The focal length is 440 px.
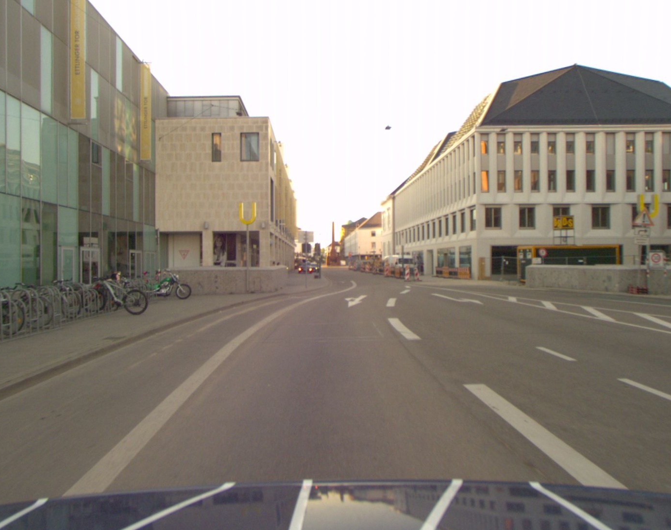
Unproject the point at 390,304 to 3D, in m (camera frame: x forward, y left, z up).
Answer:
(15.73, -1.84, -1.39)

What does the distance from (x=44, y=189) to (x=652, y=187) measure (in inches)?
1817

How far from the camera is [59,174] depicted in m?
22.8

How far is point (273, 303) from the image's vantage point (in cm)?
1716

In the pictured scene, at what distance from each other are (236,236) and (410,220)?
32.3 meters

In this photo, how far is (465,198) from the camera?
140ft

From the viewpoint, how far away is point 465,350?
26.1ft

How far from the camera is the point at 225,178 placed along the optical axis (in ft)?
123

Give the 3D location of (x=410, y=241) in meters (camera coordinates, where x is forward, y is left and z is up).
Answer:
(66.29, -10.77, 3.42)

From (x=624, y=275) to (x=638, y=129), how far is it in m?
26.7

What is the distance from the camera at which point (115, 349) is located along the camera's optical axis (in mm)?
8002

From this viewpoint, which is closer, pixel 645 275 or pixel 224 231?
pixel 645 275

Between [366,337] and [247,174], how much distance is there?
30798 millimetres

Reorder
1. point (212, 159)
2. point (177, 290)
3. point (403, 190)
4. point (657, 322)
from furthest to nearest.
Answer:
point (403, 190) → point (212, 159) → point (177, 290) → point (657, 322)

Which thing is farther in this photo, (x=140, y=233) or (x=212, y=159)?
(x=140, y=233)

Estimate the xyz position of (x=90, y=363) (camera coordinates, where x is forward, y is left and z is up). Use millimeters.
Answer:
(7032, 4066, -1612)

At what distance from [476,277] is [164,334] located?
33282mm

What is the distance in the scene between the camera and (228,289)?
20.5 m

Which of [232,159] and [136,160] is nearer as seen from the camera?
[136,160]

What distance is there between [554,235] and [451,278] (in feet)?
30.4

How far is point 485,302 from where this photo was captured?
16104 mm

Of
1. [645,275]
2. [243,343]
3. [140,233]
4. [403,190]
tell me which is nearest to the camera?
[243,343]

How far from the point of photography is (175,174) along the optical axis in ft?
122
